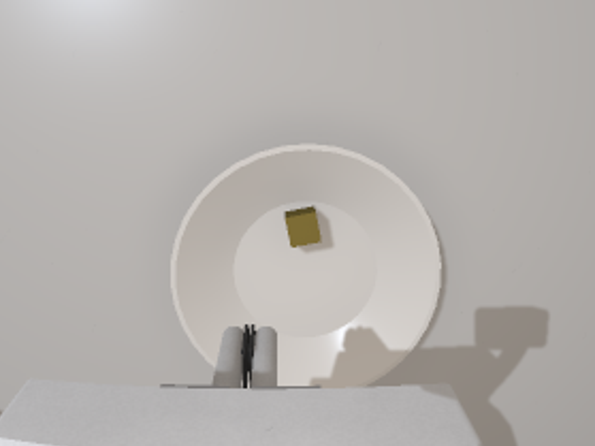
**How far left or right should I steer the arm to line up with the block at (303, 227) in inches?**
right: 0.9 inches

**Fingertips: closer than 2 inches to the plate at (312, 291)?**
no

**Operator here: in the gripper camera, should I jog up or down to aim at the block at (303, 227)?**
up

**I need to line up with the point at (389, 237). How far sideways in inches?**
right: 2.9 inches

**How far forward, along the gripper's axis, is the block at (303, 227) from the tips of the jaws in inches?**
3.7 inches

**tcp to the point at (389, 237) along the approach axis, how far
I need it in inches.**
4.1 inches

